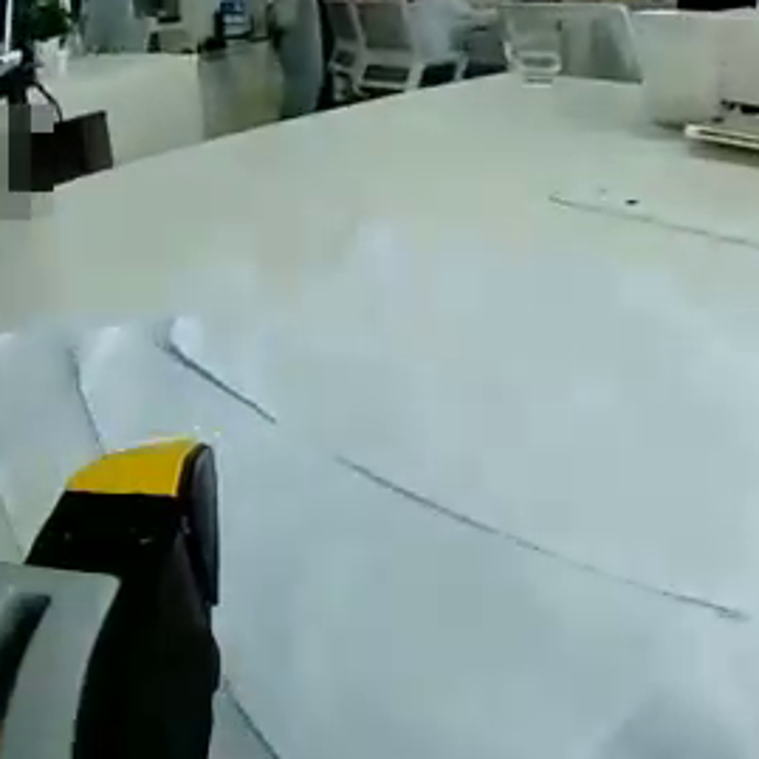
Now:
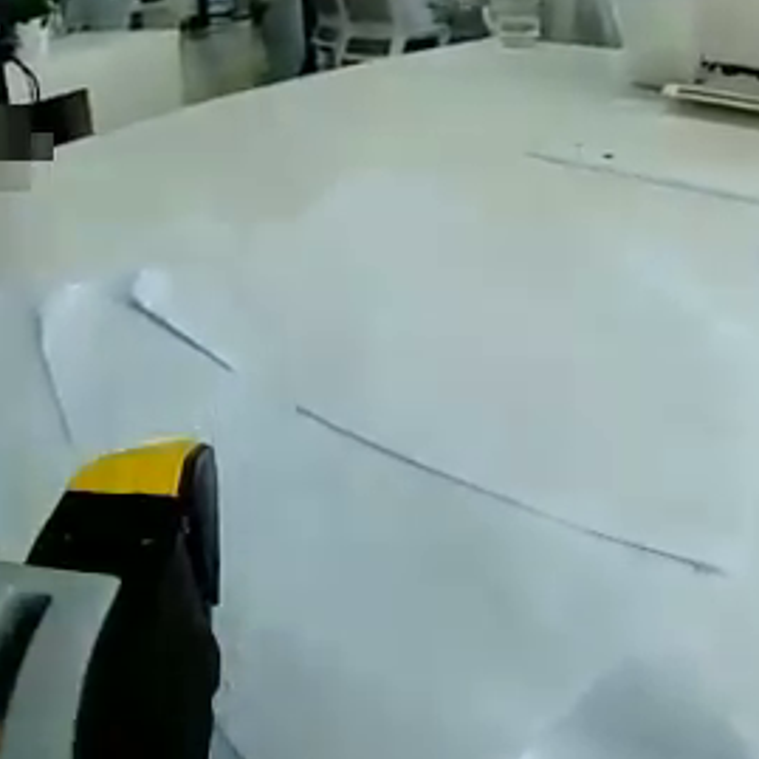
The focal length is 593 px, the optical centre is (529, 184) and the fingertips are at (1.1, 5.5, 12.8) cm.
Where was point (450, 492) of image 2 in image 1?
[481, 540]
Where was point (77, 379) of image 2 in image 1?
[119, 422]
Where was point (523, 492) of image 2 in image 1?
[548, 538]
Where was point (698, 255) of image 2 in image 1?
[721, 304]
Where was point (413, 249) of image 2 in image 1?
[443, 298]
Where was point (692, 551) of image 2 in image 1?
[711, 595]
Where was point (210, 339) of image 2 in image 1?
[249, 389]
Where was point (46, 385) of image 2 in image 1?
[88, 427]
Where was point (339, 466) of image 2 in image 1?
[378, 516]
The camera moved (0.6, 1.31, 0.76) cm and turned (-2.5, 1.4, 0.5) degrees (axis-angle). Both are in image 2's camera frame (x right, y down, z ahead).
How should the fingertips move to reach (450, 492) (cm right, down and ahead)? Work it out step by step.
Match in image 1: (481, 540)
Lens distortion: too large to triangulate
Depth ≈ 15.9 cm
Right of the camera ≈ -2.4 cm
Down from the camera ≈ 9.2 cm
From the fingertips = (right, down, depth) - fingertips = (-2.4, 9.2, 15.9) - (1.1, 5.5, 12.8) = (-3.5, 3.7, 3.1) cm
Would the fingertips close on that exact spot? no
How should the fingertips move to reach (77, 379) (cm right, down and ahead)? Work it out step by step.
Match in image 1: (119, 422)
Lens distortion: too large to triangulate
Depth ≈ 18.3 cm
Right of the camera ≈ -18.8 cm
Down from the camera ≈ 8.1 cm
From the fingertips = (right, down, depth) - fingertips = (-18.8, 8.1, 18.3) - (1.1, 5.5, 12.8) = (-19.9, 2.6, 5.5) cm
Would the fingertips close on that exact spot? no
